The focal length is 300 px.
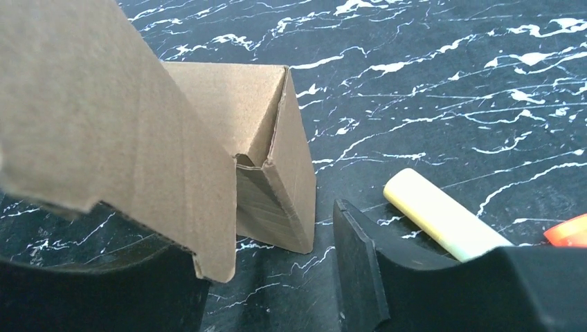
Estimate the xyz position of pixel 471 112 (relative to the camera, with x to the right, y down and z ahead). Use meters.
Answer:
(0.128, -0.041, 0.215)

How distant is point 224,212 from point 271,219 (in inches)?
2.11

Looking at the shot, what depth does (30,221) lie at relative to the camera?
0.226 metres

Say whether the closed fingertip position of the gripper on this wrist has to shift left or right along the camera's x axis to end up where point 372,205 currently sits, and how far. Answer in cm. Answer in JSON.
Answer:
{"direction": "right", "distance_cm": 5.6}

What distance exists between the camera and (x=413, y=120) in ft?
0.720

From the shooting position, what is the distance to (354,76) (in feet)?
0.861

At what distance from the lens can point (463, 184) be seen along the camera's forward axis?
0.598 feet

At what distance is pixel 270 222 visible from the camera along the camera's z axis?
151 mm

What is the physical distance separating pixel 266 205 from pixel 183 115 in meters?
0.069

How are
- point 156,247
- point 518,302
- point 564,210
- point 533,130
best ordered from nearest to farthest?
point 518,302
point 156,247
point 564,210
point 533,130

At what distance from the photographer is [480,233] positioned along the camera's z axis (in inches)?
5.81

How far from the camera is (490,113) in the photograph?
0.212 m

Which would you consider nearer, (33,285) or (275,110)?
(33,285)

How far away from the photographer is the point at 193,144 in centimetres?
7.9

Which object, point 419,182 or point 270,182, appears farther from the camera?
point 419,182

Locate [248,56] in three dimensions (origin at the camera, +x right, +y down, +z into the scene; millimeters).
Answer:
(-47, -118, 312)

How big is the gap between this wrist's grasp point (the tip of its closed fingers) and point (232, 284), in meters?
0.059

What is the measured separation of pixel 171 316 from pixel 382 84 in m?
0.228

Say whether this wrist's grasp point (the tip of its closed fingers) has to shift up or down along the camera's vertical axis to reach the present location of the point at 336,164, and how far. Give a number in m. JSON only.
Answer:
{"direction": "up", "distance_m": 0.020}

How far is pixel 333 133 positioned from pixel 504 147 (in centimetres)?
11.2

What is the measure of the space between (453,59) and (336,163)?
146 millimetres

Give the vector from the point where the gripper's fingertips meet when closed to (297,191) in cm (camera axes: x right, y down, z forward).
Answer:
(0.9, -0.7, -0.6)

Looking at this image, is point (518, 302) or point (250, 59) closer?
point (518, 302)

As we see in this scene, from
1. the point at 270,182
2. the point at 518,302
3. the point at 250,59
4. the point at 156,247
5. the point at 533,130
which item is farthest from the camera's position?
the point at 250,59

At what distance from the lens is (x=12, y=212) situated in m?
0.236

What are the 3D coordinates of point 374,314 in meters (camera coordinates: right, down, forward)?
(0.021, 0.038, 0.078)
